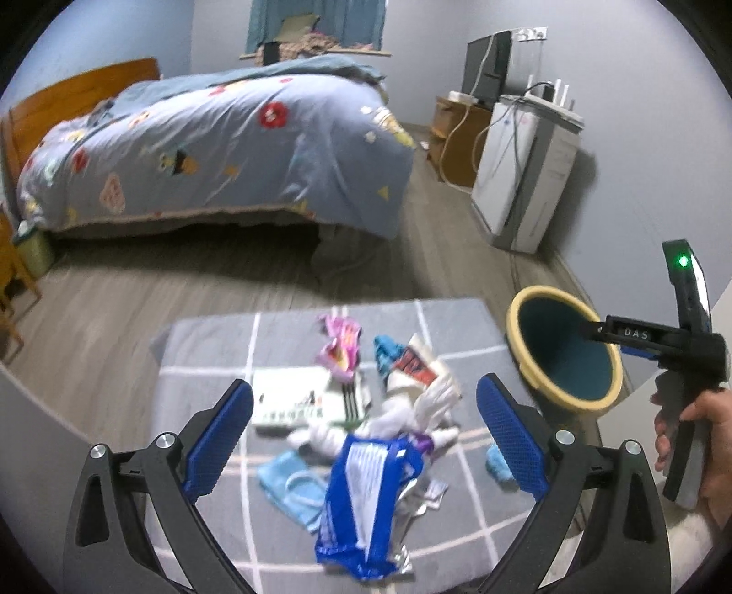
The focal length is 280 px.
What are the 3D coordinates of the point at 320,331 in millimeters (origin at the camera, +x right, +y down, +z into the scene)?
(-65, 41, 393)

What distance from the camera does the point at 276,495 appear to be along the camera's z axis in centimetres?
21.5

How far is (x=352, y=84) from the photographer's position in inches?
23.22

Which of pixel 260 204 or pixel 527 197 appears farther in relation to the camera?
pixel 527 197

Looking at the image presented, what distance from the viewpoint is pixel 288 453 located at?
0.791 feet

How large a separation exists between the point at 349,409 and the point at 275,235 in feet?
2.602

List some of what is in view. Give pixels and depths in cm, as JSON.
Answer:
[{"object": "blue-white wrapper", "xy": [366, 498], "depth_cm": 20.4}, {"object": "wooden cabinet", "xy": [458, 137], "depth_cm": 129.3}, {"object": "white appliance", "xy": [526, 183], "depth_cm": 83.8}, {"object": "grey rug", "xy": [284, 334], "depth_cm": 38.2}, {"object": "pink wrapper", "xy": [341, 347], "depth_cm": 35.6}, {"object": "blue patterned quilt", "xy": [220, 146], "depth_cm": 57.3}]

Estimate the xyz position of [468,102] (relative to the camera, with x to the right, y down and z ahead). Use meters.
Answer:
(0.544, -1.068, 1.154)

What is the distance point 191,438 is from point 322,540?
22.4 cm

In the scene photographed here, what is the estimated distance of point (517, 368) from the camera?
1.196ft

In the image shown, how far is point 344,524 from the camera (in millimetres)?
200

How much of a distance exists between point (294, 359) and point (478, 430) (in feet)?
0.830

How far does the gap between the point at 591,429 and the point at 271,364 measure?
2.567 feet

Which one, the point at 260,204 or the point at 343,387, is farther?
the point at 260,204

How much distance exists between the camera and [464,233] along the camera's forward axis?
1.089m

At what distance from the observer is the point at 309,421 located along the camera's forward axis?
27.9 cm

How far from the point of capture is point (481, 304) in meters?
0.456

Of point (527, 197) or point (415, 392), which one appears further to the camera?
point (527, 197)
